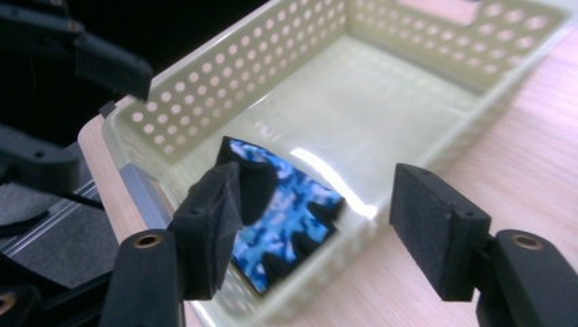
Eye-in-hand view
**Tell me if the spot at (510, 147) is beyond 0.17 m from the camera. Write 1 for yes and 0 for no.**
1

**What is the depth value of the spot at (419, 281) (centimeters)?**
approximately 20.0 cm

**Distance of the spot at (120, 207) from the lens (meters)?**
approximately 0.296 m

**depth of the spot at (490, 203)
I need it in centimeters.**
approximately 21.4 cm

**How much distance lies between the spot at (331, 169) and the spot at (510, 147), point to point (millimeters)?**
approximately 141 mm

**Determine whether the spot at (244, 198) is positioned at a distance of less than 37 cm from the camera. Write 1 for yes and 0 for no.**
1

